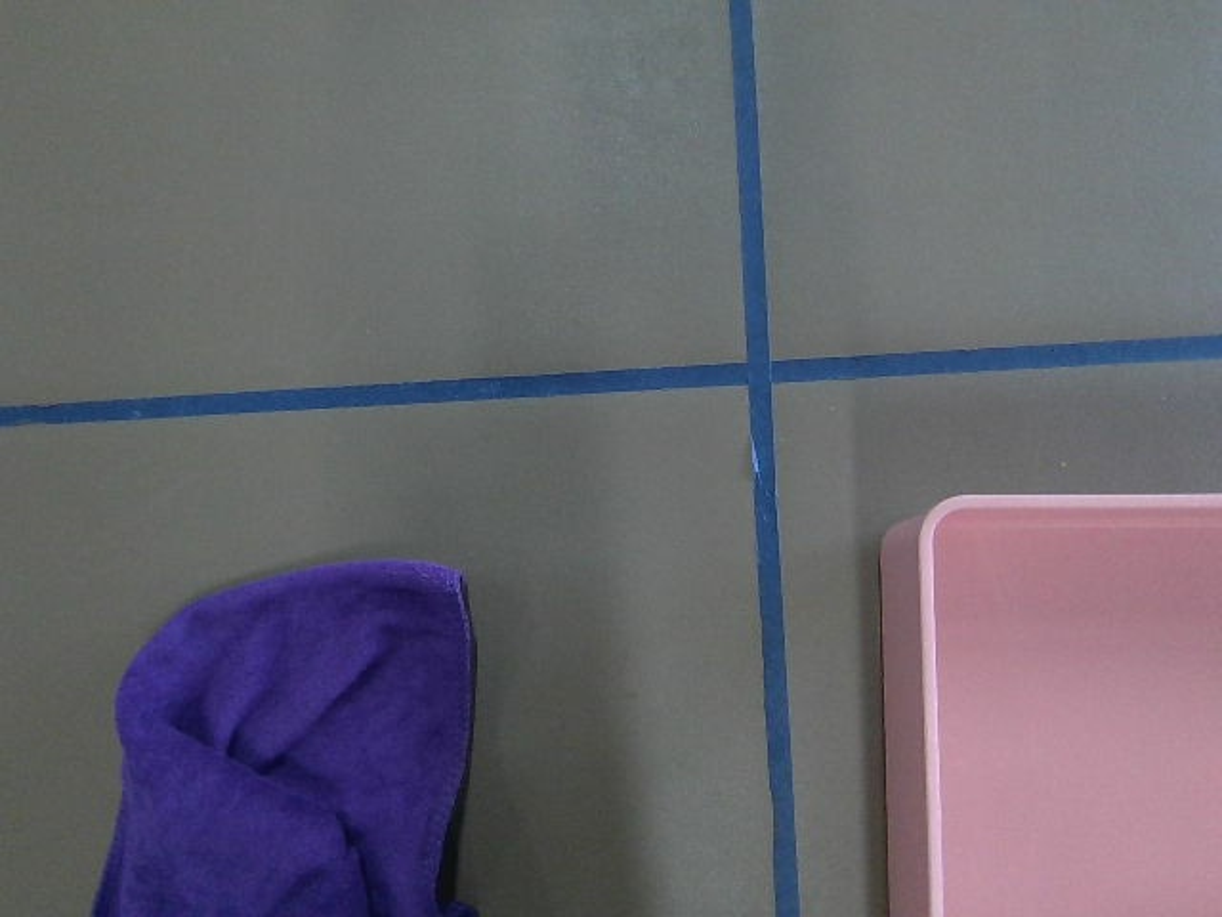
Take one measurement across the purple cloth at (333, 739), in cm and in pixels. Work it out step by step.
Real size ≈ 14.9 cm
Edge pixels: (121, 739), (468, 739)
Apparent size = 468 - 121 = 347 px
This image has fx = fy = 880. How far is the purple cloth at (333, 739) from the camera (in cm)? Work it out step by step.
Depth = focal length * real size / apparent size = 880 * 14.9 / 347 = 37.8 cm
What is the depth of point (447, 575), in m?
0.385
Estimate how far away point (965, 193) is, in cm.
39.1
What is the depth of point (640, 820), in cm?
38.7
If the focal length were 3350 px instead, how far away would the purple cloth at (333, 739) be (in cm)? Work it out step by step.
Depth = focal length * real size / apparent size = 3350 * 14.9 / 347 = 143.8 cm
